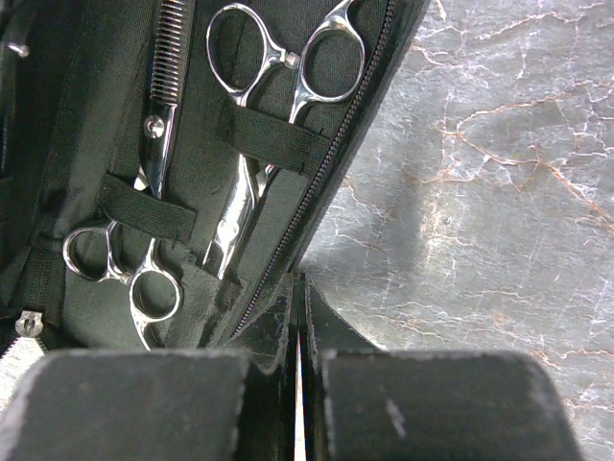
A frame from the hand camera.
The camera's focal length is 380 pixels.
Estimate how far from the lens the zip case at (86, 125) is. 14.8cm
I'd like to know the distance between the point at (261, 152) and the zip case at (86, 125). 7.3cm
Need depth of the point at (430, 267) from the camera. 14.2cm
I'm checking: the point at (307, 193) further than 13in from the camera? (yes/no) no
